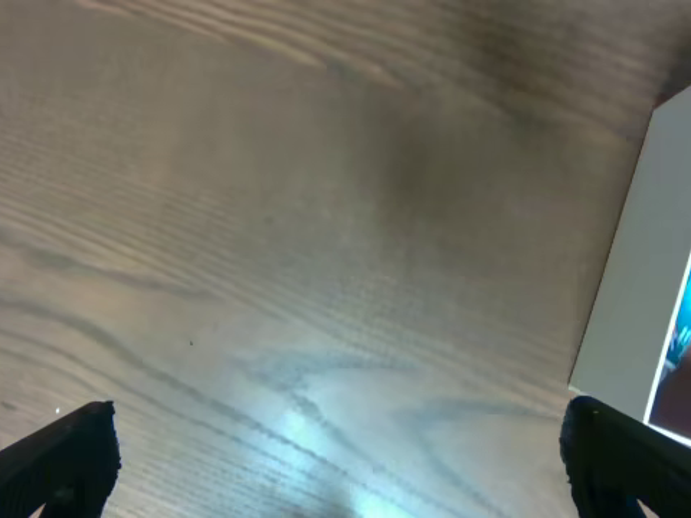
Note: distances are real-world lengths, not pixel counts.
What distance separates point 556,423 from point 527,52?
9.77 inches

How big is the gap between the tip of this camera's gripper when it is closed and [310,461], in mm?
246

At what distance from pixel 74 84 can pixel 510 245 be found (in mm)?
342

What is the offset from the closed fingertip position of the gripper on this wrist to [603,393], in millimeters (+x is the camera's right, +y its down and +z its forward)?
(145, 40, 163)

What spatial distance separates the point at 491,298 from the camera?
313 millimetres

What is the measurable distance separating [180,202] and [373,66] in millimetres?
168

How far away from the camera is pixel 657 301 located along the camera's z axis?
23.3 centimetres

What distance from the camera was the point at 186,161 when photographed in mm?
336

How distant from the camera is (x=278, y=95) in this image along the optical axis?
1.093 feet

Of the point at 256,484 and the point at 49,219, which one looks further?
the point at 49,219

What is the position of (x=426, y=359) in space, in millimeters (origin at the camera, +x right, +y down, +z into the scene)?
(54, 67, 315)

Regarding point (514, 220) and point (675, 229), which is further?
point (514, 220)

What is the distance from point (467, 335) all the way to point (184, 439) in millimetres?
209

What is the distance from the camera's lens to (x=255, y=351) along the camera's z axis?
1.064ft

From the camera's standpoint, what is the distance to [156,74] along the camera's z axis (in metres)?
0.342

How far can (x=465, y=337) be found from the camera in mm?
314

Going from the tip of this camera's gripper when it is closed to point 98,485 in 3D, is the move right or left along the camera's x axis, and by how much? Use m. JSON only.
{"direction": "left", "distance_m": 0.045}

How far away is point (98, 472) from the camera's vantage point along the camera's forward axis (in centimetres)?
9.0

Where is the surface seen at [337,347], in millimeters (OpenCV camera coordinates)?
(-6, 60, 320)

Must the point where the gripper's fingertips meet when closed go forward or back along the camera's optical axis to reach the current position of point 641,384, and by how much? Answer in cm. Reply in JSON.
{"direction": "forward", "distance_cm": 13.0}

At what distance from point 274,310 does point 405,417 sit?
0.376 ft

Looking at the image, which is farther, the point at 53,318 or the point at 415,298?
the point at 53,318

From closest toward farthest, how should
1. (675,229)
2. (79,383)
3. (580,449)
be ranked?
(580,449)
(675,229)
(79,383)

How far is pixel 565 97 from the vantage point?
1.039 feet

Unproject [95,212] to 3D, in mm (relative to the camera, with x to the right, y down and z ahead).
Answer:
(-186, -35, 340)

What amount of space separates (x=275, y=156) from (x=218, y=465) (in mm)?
221

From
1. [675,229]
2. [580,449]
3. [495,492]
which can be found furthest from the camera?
[495,492]
